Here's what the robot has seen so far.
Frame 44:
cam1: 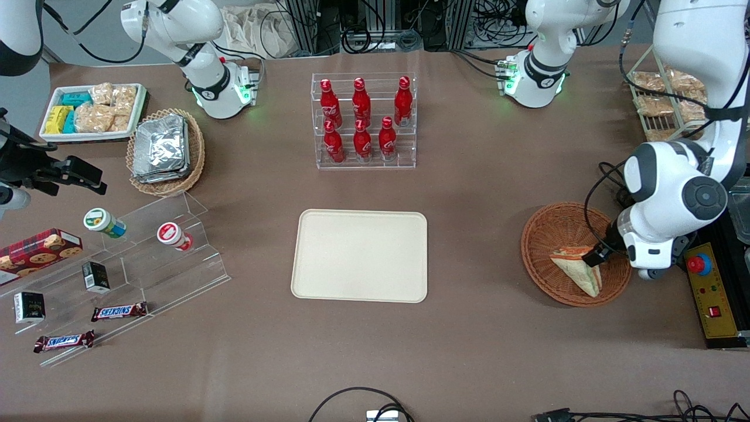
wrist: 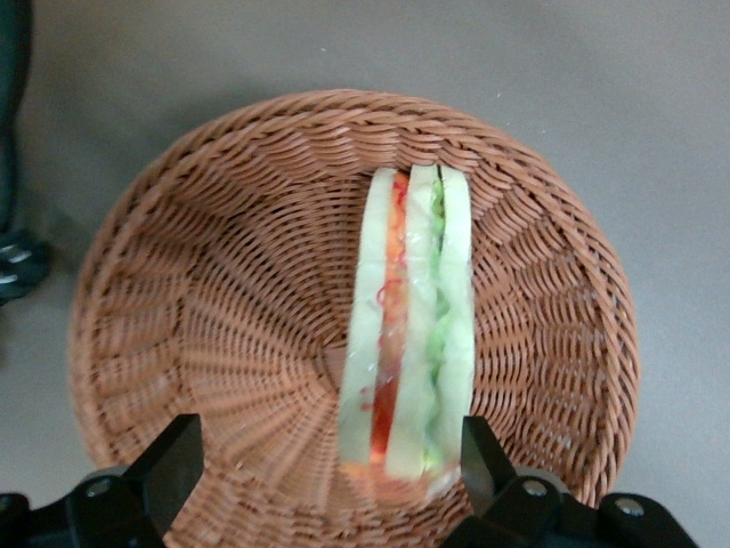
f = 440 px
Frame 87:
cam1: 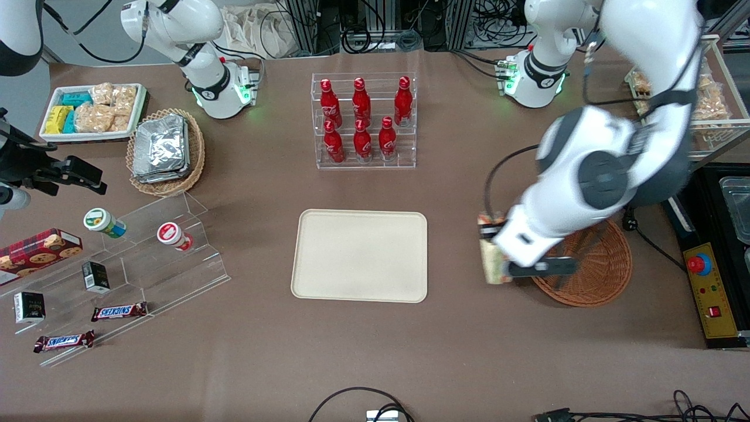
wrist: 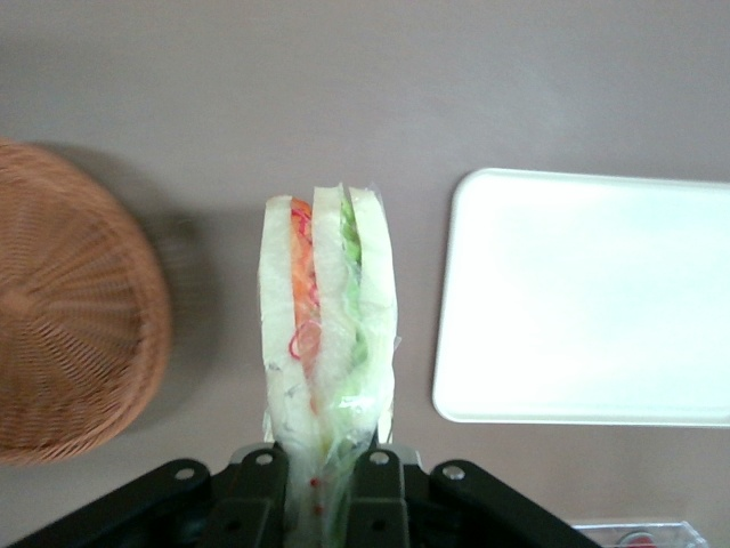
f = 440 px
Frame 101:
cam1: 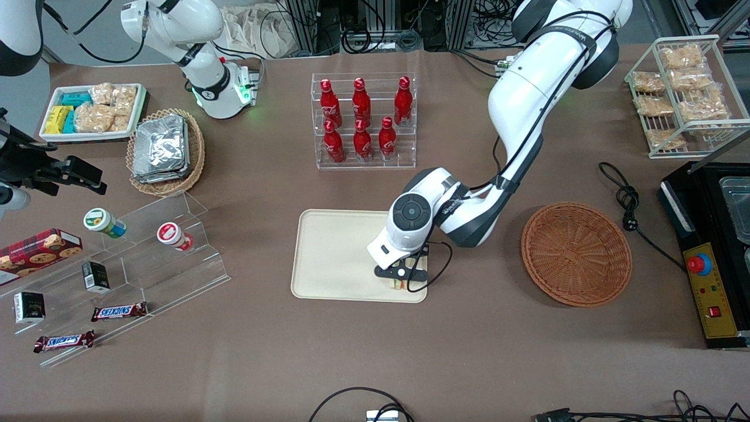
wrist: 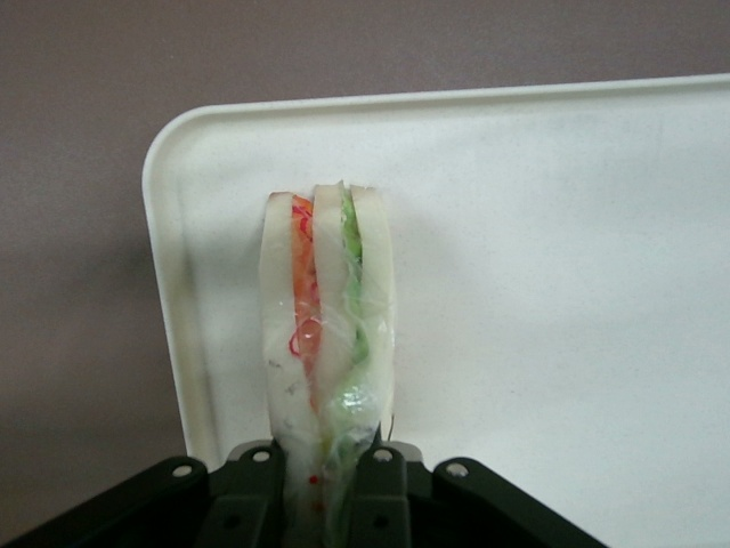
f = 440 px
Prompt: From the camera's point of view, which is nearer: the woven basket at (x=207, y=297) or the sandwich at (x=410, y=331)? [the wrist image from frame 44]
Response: The sandwich.

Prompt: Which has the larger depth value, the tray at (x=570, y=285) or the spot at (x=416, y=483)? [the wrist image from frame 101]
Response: The tray at (x=570, y=285).

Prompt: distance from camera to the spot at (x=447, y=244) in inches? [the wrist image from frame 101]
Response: 8.2 inches.

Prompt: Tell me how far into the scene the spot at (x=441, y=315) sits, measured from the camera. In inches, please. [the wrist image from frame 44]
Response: 7.1 inches.

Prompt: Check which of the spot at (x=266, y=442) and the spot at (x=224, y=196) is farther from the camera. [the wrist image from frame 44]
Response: The spot at (x=266, y=442).

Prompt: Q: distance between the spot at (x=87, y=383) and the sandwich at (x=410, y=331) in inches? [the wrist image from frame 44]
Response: 7.1 inches.

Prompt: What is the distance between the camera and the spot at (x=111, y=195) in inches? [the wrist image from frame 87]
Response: 15.9 inches.

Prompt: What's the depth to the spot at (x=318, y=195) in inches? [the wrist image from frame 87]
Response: 5.8 inches.

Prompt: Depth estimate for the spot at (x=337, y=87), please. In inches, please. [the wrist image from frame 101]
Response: 7.7 inches.

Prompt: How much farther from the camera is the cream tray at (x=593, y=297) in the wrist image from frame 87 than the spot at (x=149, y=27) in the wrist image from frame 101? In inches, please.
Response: 10.4 inches.

